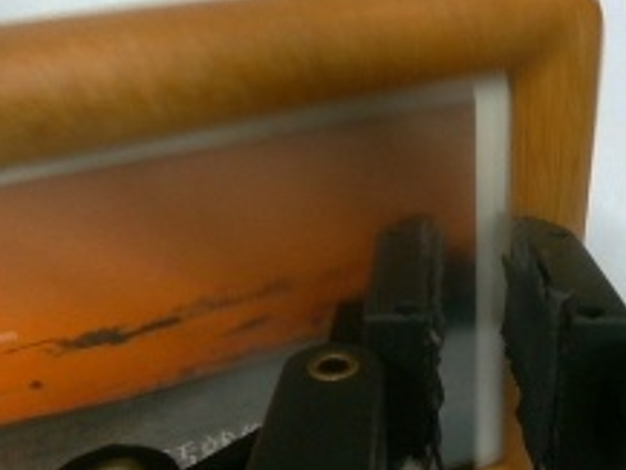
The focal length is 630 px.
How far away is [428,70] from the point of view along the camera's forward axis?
0.090 metres

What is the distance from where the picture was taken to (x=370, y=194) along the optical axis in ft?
0.333

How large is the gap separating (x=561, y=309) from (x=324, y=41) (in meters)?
0.047

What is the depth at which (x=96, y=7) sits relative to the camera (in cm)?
23.3

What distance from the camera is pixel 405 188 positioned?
10.2cm

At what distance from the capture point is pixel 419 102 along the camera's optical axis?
95 mm

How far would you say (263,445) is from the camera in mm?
60

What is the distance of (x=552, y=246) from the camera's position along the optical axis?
0.087m

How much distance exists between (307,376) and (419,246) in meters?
0.028

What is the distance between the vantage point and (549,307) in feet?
0.250

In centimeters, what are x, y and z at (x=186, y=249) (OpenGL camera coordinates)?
(-1.9, -0.2, -10.0)

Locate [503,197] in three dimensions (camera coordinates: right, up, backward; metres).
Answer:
(0.033, 0.007, -0.107)

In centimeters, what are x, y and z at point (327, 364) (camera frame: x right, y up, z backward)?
(0.2, -1.5, -7.4)

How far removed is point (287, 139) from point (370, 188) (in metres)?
0.016

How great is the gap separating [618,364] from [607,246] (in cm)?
13.3

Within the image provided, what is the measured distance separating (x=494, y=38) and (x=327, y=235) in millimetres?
40

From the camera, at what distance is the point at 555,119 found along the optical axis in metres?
0.096
